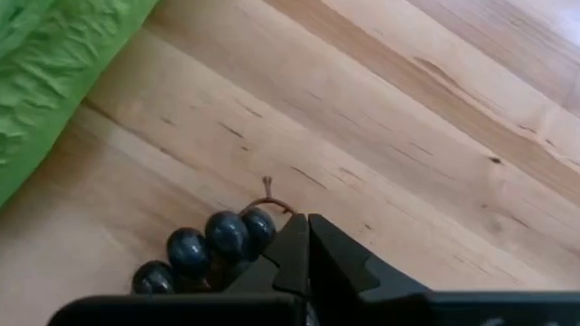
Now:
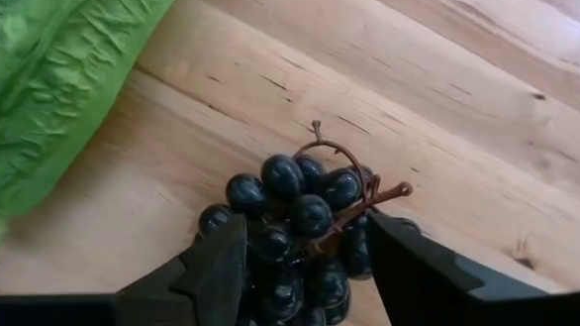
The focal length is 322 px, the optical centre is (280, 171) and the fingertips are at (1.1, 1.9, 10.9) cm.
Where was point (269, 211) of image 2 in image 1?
[210, 268]
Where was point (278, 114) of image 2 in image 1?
[233, 162]
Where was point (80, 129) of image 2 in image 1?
[10, 175]
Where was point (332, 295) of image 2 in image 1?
out of view
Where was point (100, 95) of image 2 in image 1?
[35, 140]
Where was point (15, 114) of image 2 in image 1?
out of view
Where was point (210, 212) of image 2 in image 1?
[146, 271]
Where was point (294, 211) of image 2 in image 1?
[233, 274]
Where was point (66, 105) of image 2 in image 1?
out of view
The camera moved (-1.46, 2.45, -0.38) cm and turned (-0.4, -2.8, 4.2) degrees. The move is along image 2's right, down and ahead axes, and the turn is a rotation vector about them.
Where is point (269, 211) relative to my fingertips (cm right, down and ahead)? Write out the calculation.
Match in image 1: (210, 268)
Lens distortion: small
With the camera's turn undone = (210, 268) rotated by (0.4, 2.8, -4.2) degrees = (234, 269)
Parallax in y = 269 - 211 = 58 px
Pixels from centre = 269 - 171 = 98 px
Depth = (focal length · move down - pixels from centre · move ahead) / parallax = (322 · 2.45 - 98 · (-0.38)) / 58 = (788.9 - (-37.24)) / 58 = 826.14 / 58 = 14.2 cm
Right of the camera = (x - centre x) · depth / focal length = (269 - 280) · 14.2 / 322 = -0.5 cm
Down from the camera = (y - centre y) · depth / focal length = (211 - 171) · 14.2 / 322 = 1.8 cm
Offset = (right, down, depth) - fingertips = (-0.5, 1.8, 14.2) - (1.1, 1.9, 10.9) = (-1.6, -0.1, 3.3) cm
Is that point where the fingertips would close? no
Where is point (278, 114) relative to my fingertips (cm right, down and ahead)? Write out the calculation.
Match in image 1: (233, 162)
Lens distortion: small
With the camera's turn undone = (233, 162) rotated by (0.4, 2.8, -4.2) degrees = (248, 163)
Parallax in y = 163 - 114 = 49 px
Pixels from centre = 163 - 171 = -8 px
Depth = (focal length · move down - pixels from centre · move ahead) / parallax = (322 · 2.45 - (-8) · (-0.38)) / 49 = (788.9 - 3.04) / 49 = 785.86 / 49 = 16.0 cm
Right of the camera = (x - centre x) · depth / focal length = (278 - 280) · 16.0 / 322 = -0.1 cm
Down from the camera = (y - centre y) · depth / focal length = (114 - 171) · 16.0 / 322 = -2.8 cm
Offset = (right, down, depth) - fingertips = (-0.1, -2.8, 16.0) - (1.1, 1.9, 10.9) = (-1.2, -4.7, 5.1) cm
Is that point where the fingertips would close? no
